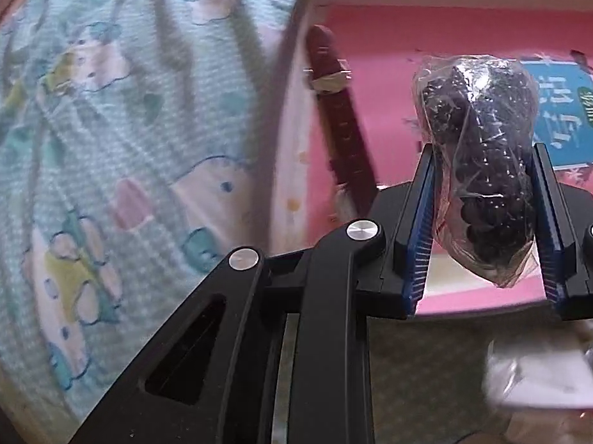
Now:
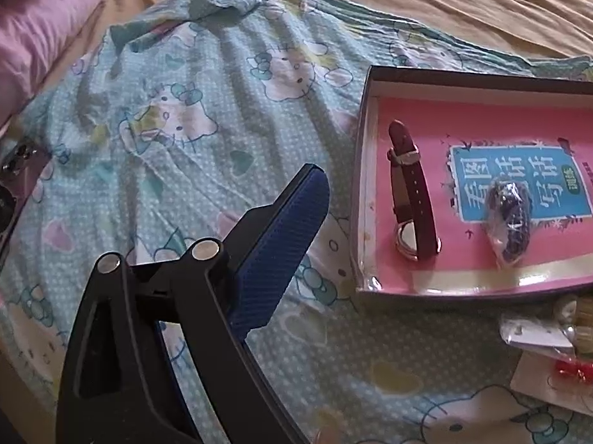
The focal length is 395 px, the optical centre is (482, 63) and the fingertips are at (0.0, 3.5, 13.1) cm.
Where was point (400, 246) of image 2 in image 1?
[337, 220]
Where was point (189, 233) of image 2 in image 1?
[85, 210]
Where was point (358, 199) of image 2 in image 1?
[279, 148]
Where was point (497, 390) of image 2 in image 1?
[487, 440]
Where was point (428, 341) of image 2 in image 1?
[383, 367]
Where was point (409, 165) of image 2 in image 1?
[333, 94]
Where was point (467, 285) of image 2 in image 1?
[440, 281]
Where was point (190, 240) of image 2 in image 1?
[86, 219]
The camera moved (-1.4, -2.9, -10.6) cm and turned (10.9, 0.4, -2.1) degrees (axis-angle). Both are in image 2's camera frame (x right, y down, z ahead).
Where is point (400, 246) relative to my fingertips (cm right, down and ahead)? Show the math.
Same point in image 1: (337, 220)
Lens distortion: large, but it mostly cancels out here
Without the rotation = (337, 220) rotated by (-10.9, -0.4, 2.1) degrees = (311, 310)
Shift in x = 311 - 400 = -89 px
Pixels from centre = 311 - 482 = -171 px
Depth = (focal length * move right - pixels from centre * move ahead) / shift = (395 * (-1.4) - (-171) * (-10.6)) / (-89) = (-553 - 1812.6) / (-89) = -2365.6 / (-89) = 26.6 cm
Right of the camera ~ -6.1 cm
Down from the camera ~ 13.7 cm
Offset = (right, down, depth) - fingertips = (-6.1, 13.7, 26.6) - (0.0, 3.5, 13.1) = (-6.1, 10.2, 13.5) cm
Is that point where the fingertips would close? no
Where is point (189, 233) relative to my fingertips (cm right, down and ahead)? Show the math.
Same point in image 1: (85, 210)
Lens distortion: too large to triangulate
Depth by eye ~ 21.1 cm
Right of the camera ~ -21.6 cm
Down from the camera ~ 12.6 cm
Offset = (right, down, depth) - fingertips = (-21.6, 12.6, 21.1) - (0.0, 3.5, 13.1) = (-21.6, 9.1, 8.0) cm
Is that point where the fingertips would close? no
